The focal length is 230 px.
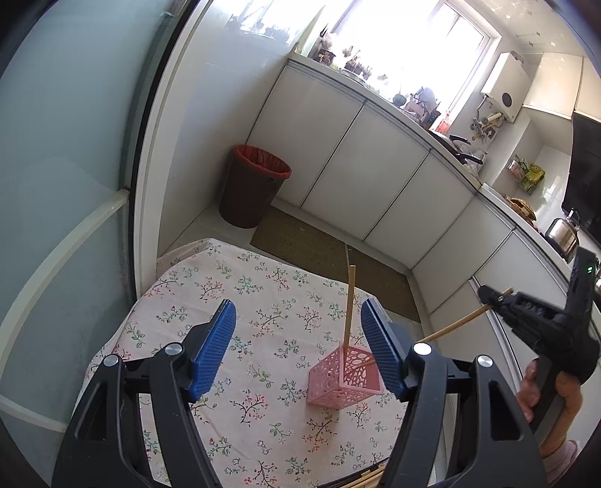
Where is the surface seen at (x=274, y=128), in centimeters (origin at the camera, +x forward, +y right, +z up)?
(98.3, -12.6, 54.9)

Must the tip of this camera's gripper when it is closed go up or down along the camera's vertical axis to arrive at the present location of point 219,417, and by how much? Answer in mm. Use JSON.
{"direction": "down", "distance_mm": 196}

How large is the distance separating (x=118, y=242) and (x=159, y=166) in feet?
0.36

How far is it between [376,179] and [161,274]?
3.305 feet

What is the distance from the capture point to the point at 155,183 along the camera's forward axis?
240mm

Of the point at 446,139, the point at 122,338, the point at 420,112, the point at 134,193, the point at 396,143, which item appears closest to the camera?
the point at 134,193

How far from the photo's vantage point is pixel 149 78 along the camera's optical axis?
13.1 cm

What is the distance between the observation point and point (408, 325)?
1054mm

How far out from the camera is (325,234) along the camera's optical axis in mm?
1297

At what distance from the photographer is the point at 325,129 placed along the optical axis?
0.96m

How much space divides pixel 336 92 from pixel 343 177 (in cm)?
42.0

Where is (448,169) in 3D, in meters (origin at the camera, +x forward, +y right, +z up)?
(0.976, 0.766, 0.398)

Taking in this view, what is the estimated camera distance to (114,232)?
0.21m

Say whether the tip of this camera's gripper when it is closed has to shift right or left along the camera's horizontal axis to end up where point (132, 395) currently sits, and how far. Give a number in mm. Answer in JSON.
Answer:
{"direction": "left", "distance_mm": 62}

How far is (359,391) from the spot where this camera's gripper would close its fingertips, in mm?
221

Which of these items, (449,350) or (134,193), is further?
(449,350)

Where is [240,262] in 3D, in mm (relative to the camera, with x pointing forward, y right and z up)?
(468, -125, -36)

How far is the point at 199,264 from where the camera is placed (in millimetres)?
415

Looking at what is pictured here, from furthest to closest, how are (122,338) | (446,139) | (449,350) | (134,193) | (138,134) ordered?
(446,139) → (449,350) → (122,338) → (134,193) → (138,134)

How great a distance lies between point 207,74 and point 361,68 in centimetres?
135.6

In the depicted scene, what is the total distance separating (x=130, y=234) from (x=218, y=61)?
0.42 meters

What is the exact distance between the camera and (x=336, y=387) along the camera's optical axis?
0.26 m

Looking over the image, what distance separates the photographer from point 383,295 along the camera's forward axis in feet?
3.73

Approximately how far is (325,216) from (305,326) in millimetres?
868

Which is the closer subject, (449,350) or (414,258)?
(449,350)

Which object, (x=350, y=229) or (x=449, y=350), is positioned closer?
(x=449, y=350)

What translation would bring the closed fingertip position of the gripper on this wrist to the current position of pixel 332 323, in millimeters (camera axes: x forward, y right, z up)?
(335, 68, -128)
